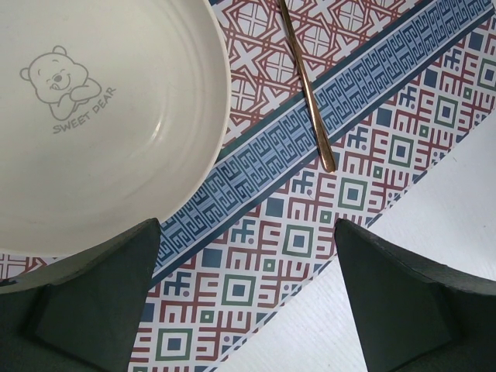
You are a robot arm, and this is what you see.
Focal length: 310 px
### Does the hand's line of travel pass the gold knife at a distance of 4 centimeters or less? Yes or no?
No

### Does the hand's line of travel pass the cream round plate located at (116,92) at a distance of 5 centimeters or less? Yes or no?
No

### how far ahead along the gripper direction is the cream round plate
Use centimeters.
About 9.3 centimeters

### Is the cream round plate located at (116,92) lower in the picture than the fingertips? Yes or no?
No

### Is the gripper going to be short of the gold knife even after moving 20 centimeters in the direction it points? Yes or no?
No

